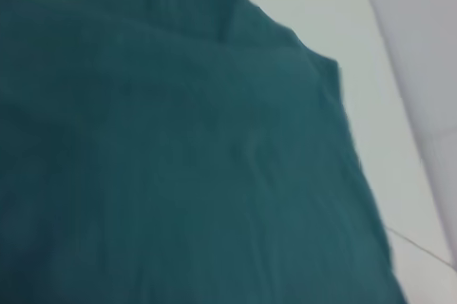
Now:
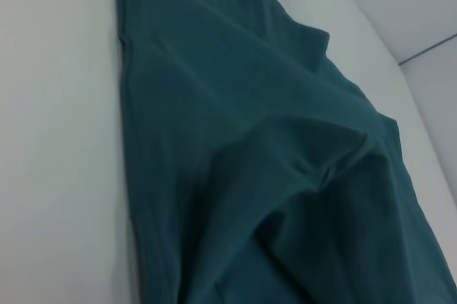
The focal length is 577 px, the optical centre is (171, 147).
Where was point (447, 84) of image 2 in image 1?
out of view
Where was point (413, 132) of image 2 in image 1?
[362, 38]
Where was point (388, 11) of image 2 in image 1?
out of view
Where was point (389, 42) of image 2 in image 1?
out of view
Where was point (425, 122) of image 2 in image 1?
[379, 19]
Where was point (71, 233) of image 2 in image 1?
out of view
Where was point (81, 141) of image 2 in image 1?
out of view
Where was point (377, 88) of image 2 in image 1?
[319, 0]
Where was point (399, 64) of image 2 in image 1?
out of view
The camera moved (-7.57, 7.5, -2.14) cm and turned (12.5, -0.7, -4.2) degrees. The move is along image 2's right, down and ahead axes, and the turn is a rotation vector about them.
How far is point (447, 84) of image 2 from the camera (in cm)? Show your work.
Same point in image 1: out of view, so can't triangulate
Estimated depth: about 105.5 cm
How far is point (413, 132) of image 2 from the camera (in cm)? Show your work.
Same point in image 1: (362, 38)
Lens distortion: small
With the camera's turn undone = (362, 38) rotated by (-12.5, 0.7, 4.2) degrees = (370, 179)
Parallax in y = 179 - 132 = 47 px
Pixels from centre = 179 - 147 = 32 px
Depth = (focal length * move down - pixels from centre * move ahead) / parallax = (577 * 7.5 - 32 * (-2.14)) / 47 = (4327.5 - (-68.48)) / 47 = 4395.98 / 47 = 93.5 cm
